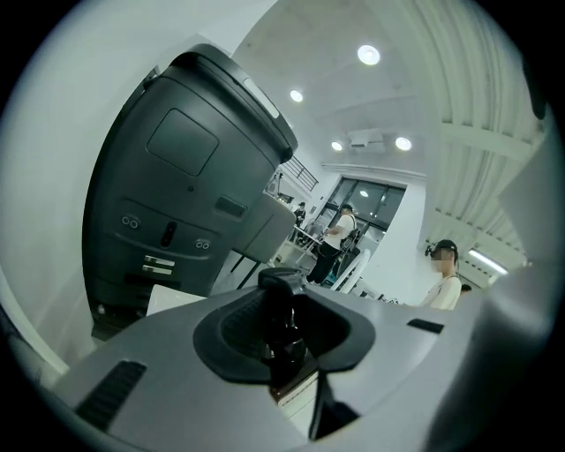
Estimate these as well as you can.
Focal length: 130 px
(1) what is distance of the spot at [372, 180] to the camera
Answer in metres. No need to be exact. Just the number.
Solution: 4.62
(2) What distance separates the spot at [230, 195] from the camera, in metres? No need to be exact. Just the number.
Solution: 0.41
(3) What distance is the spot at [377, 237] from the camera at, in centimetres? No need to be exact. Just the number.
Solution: 407
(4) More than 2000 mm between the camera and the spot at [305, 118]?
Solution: yes
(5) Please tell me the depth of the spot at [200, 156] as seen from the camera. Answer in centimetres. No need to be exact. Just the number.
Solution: 30
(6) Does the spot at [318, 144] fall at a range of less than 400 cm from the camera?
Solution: no
